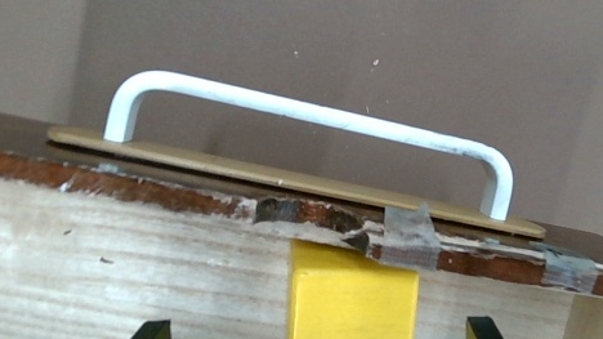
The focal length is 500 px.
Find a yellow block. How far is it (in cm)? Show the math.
Pixel: (353, 304)
Edge pixels: (289, 314), (415, 319)
Size in the image = sqrt((415 - 289)^2 + (319 - 314)^2) = 126 px
Physical size ≈ 4.8 cm
Distance from the camera = focal length * physical size / size in the image = 500 * 4.8 / 126 = 19.0 cm
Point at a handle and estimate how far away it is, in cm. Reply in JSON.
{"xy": [121, 120], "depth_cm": 18.9}
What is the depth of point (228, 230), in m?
0.228
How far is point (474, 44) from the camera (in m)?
0.350
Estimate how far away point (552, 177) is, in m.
0.376
